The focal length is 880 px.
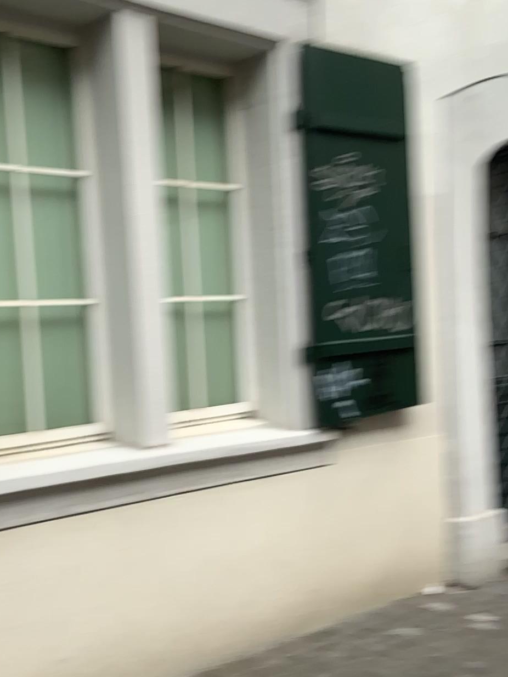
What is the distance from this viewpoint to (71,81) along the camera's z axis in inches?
136

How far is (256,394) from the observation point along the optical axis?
4028 mm

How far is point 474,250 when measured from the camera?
16.0 ft

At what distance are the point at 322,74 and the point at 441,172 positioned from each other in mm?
992

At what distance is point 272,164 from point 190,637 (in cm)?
202

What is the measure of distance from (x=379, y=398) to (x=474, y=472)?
1.00 meters

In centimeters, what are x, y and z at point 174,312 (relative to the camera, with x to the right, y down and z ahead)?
(-36, -12, 394)

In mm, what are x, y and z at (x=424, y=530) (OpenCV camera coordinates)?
(879, 989, 4559)

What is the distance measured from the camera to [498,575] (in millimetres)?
4803

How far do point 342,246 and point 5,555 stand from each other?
6.60 feet

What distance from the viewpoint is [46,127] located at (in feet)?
11.1

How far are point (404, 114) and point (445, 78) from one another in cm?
38

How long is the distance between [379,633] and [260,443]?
3.30 feet

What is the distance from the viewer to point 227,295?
13.3ft

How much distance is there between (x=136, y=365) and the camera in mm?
3339

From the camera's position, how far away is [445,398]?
15.3 feet

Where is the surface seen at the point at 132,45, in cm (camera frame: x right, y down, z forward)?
(-46, -111, 334)

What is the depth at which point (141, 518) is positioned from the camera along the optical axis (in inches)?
129
